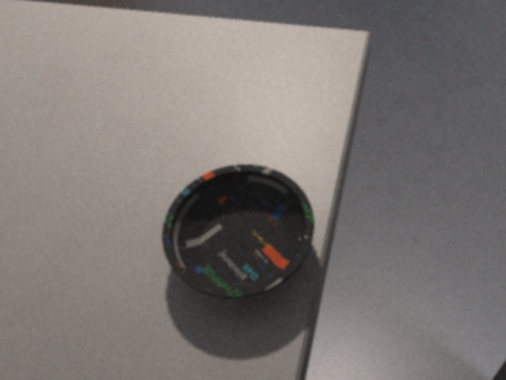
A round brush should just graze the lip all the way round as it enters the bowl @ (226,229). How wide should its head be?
7.4 cm
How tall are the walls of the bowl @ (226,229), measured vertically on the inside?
1.9 cm
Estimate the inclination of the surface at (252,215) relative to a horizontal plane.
0 deg
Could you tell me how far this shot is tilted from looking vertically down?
35 deg
